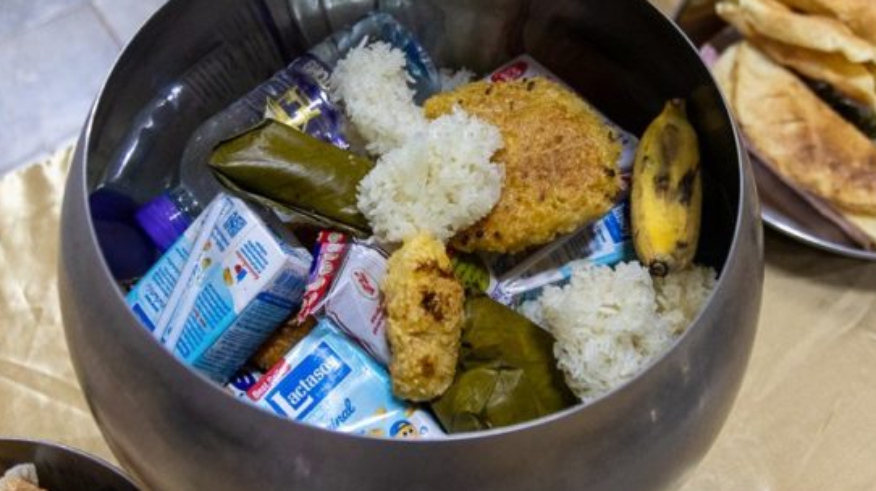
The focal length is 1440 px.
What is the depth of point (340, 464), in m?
0.633
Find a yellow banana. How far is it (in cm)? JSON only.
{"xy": [666, 193], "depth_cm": 77.4}
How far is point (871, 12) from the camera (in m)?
1.066
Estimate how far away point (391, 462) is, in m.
0.630
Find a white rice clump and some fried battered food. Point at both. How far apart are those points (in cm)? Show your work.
White rice clump: at (616, 320), depth ≈ 73.0 cm
Fried battered food: at (539, 162), depth ≈ 77.4 cm
Difference across the image ≈ 9.0 cm
Depth difference = 77.4 − 73.0 = 4.4 cm
Total distance = √(difference across the image² + depth difference²) = √(9.0² + 4.4²) = 10.0 cm
